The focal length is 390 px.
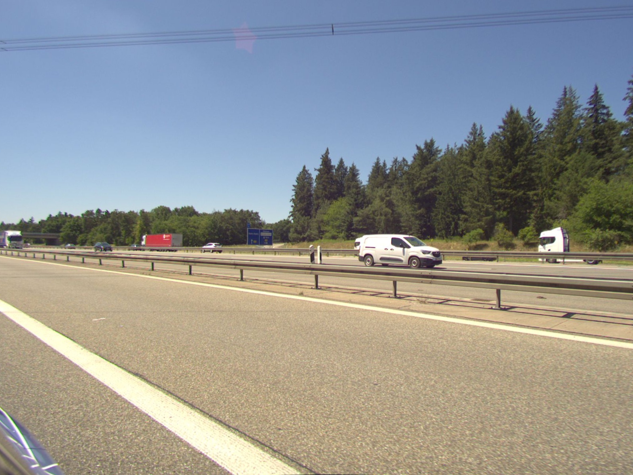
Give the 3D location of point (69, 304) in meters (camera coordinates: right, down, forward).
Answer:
(-6.43, 1.71, 10.56)

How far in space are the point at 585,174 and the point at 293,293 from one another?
76.1 m

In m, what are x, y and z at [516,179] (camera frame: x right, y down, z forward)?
(39.36, -11.12, 76.39)

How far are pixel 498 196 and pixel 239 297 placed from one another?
75.9 m

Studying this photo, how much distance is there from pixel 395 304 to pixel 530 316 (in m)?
3.07

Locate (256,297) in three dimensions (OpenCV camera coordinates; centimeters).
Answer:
(-166, 165, 1111)

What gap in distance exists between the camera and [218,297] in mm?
11424

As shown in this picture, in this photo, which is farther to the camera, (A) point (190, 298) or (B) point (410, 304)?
(A) point (190, 298)

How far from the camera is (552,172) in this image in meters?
76.8

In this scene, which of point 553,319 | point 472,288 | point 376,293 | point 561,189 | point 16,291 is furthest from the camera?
point 561,189

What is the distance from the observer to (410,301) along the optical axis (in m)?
10.5

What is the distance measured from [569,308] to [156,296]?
11.0m

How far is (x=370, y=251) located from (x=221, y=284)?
31.5ft

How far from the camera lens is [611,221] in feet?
169

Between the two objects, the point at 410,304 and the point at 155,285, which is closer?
the point at 410,304

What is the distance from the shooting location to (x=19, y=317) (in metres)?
9.00

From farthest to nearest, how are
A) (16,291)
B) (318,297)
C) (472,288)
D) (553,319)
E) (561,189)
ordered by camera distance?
(561,189), (16,291), (318,297), (472,288), (553,319)

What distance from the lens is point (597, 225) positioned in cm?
5246

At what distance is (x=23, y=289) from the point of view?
1442 centimetres

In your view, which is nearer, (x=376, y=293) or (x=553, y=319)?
(x=553, y=319)

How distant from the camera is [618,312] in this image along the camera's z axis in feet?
27.8

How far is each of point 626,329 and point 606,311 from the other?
234 centimetres

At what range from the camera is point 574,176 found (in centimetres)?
7105
